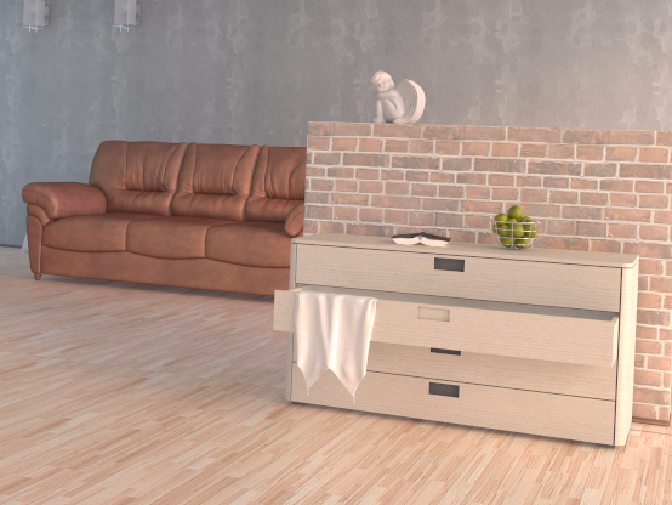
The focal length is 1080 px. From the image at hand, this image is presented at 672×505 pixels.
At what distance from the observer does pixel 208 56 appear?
27.7 ft

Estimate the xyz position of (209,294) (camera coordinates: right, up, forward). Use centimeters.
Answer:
(-81, -27, 684)

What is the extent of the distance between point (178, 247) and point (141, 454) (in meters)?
3.51

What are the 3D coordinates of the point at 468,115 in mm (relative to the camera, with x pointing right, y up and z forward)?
(955, 989, 7845)

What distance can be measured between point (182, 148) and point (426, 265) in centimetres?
408

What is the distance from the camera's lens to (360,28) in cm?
804

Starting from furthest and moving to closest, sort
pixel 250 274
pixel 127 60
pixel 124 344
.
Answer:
1. pixel 127 60
2. pixel 250 274
3. pixel 124 344

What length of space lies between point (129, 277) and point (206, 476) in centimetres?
389

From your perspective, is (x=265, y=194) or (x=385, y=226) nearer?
(x=385, y=226)

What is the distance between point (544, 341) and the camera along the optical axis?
11.4ft

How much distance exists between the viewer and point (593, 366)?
3.66 m

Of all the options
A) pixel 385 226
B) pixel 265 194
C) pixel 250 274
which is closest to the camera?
pixel 385 226

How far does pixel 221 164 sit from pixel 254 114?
43.7 inches

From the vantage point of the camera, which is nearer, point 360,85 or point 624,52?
point 624,52

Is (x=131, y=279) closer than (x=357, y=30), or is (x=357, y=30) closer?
(x=131, y=279)

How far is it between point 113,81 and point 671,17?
14.1ft

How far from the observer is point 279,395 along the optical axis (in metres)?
4.16

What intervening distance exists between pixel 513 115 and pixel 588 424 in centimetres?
437

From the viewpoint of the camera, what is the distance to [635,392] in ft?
13.3

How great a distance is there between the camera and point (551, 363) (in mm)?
3696

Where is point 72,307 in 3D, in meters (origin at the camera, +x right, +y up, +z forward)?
(-1.49, -0.31, 6.01)

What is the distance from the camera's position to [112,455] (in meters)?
3.24

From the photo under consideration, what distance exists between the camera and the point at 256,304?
6.53 metres
